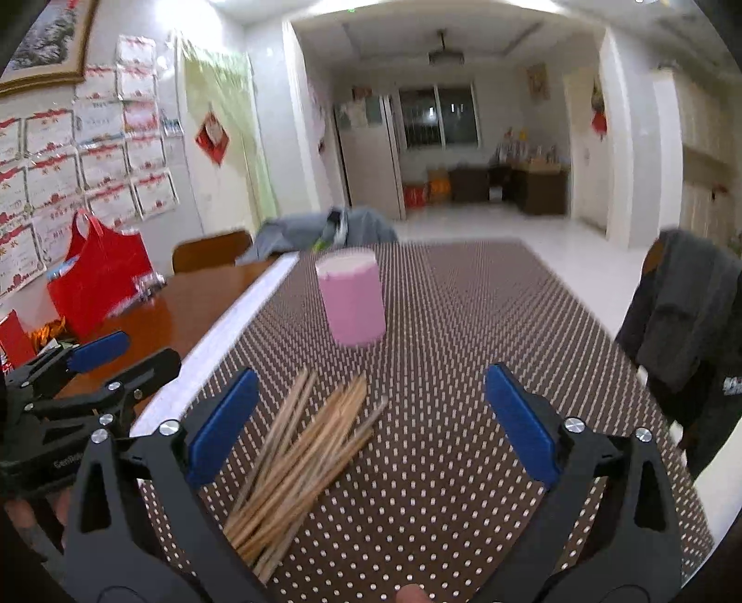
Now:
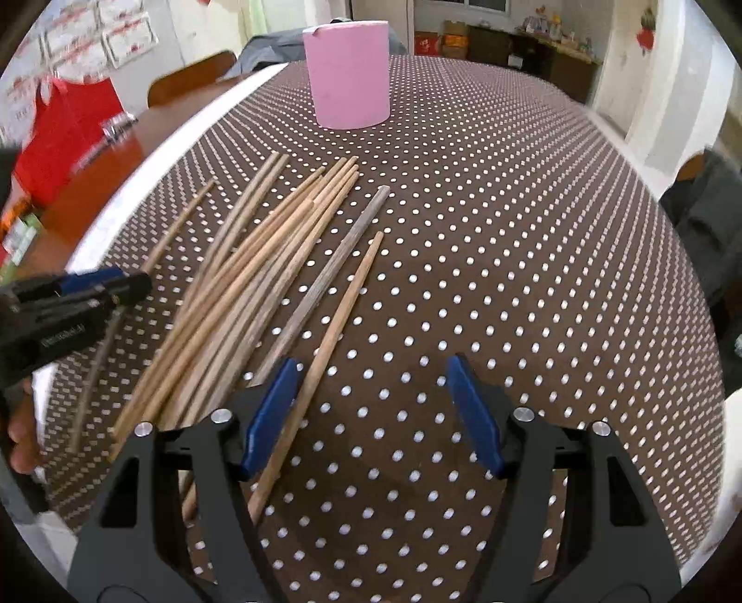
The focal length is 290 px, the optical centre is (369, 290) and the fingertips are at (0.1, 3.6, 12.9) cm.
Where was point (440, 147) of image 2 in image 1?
[429, 357]
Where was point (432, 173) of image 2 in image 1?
[423, 382]
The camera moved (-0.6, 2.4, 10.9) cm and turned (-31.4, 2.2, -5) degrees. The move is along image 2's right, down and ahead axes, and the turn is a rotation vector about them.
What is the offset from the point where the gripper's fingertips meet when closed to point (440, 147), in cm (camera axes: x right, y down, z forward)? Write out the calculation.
In image 1: (429, 357)
Lens distortion: too large to triangulate
Estimated depth ≈ 23.9 cm
Right of the camera ≈ 6.6 cm
Down from the camera ≈ -13.3 cm
Offset = (right, down, depth) − fingertips = (6.6, -13.3, 23.9) − (0.1, 3.6, 12.9) = (6.5, -16.9, 11.0) cm
Between the fingers? no
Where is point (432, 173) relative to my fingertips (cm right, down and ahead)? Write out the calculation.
In image 1: (423, 382)
Lens distortion: too large to triangulate
Estimated depth ≈ 21.4 cm
Right of the camera ≈ 5.0 cm
Down from the camera ≈ -9.4 cm
Offset = (right, down, depth) − fingertips = (5.0, -9.4, 21.4) − (0.1, 3.6, 12.9) = (4.9, -13.0, 8.5) cm
Between the fingers? no
